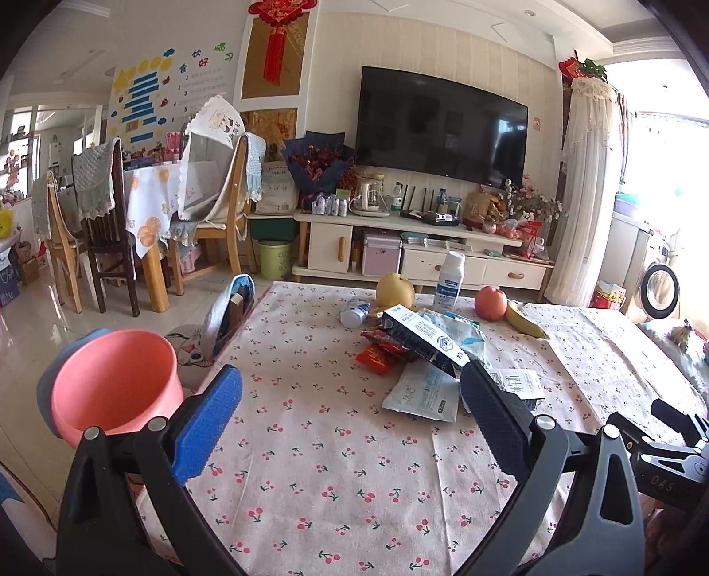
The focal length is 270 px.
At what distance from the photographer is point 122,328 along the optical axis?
1040mm

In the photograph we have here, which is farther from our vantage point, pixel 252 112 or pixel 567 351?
pixel 252 112

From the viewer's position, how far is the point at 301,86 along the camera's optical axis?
4.581 ft

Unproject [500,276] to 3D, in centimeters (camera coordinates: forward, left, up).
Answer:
(159.7, -99.0, 8.4)

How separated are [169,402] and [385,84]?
185.3 cm

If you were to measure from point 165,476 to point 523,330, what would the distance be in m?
0.620

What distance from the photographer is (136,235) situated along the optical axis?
0.967 metres

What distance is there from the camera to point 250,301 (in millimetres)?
673

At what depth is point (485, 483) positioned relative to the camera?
0.213 metres

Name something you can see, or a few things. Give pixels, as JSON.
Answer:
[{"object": "pink bin", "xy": [115, 383]}]

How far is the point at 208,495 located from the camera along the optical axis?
0.180 m

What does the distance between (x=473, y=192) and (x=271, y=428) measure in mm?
1889

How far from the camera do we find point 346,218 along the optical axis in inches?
58.20

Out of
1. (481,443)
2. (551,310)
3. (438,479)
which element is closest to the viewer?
(438,479)

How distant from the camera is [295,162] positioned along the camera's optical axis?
1.406 metres

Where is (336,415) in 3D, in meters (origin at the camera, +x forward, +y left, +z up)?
(0.306, 0.016, -0.153)

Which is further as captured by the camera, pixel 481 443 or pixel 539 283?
pixel 539 283

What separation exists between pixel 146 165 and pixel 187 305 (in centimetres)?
81.4
